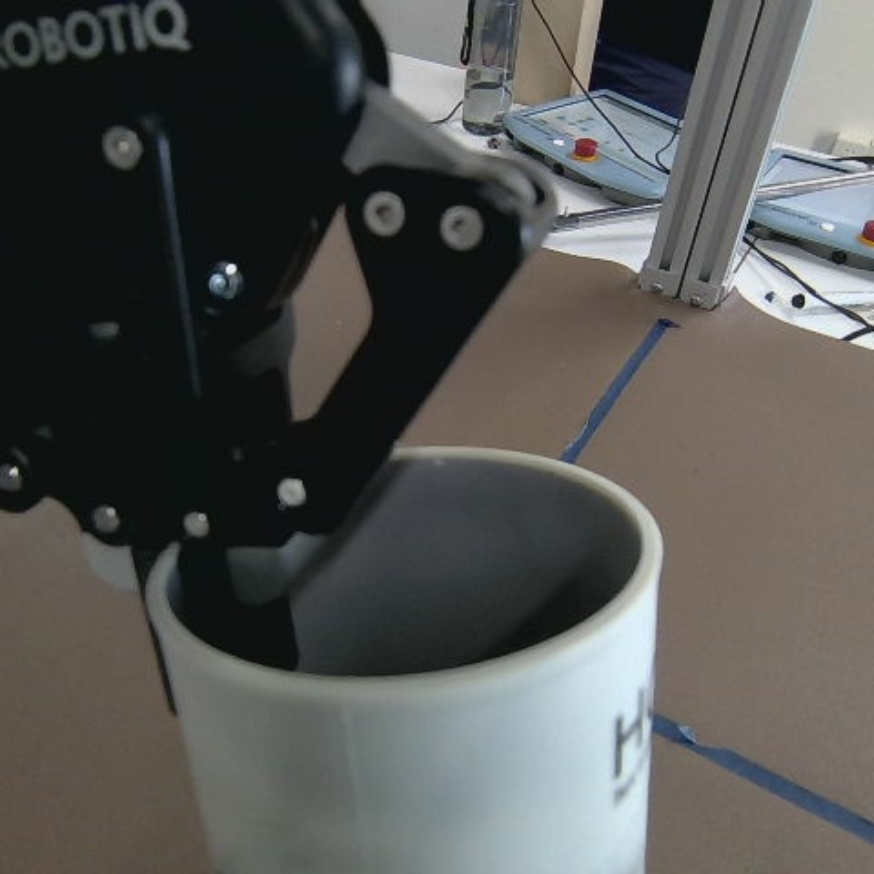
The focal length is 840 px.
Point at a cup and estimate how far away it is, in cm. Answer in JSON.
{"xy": [457, 727], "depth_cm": 12.9}
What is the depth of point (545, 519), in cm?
15.8
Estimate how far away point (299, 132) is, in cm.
11.9
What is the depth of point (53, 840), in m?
0.346
